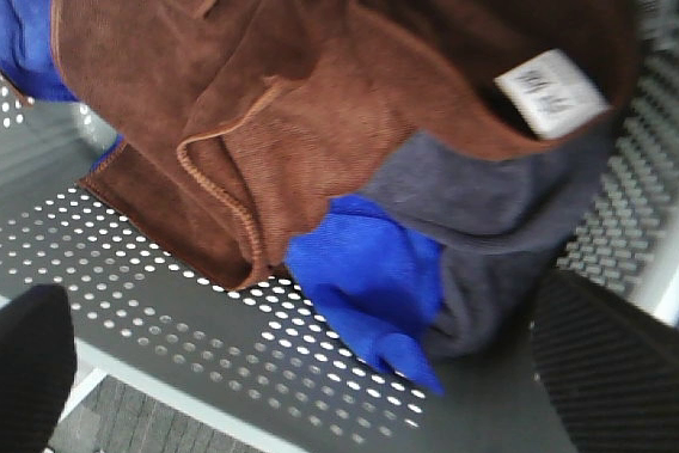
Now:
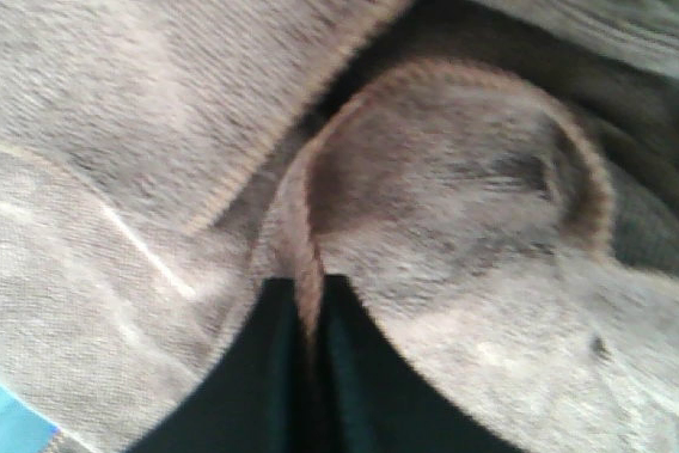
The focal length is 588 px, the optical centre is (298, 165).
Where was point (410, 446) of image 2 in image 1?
on the gripper
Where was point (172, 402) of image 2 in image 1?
[175, 118]
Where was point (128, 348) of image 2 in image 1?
[156, 87]
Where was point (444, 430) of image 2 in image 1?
on the gripper
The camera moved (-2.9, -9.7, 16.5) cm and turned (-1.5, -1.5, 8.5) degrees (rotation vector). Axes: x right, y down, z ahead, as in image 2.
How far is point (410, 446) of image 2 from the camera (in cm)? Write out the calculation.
Match in image 1: it moves with the camera, so can't triangulate
Depth ≈ 6.4 cm
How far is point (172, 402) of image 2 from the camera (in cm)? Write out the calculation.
Match in image 1: (175, 118)
Lens distortion: small
Without the rotation = (175, 118) rotated by (1.5, 1.5, -8.5) degrees = (184, 120)
Disparity in y = 120 − 402 = -282 px
Pixels from centre = 120 − 165 = -45 px
Depth = (focal length × move down − pixels from centre × move ahead) ÷ disparity = (588 × (-9.7) − (-45) × 16.5) ÷ (-282) = (-5703.6 − (-742.5)) ÷ (-282) = -4961.1 ÷ (-282) = 17.6 cm
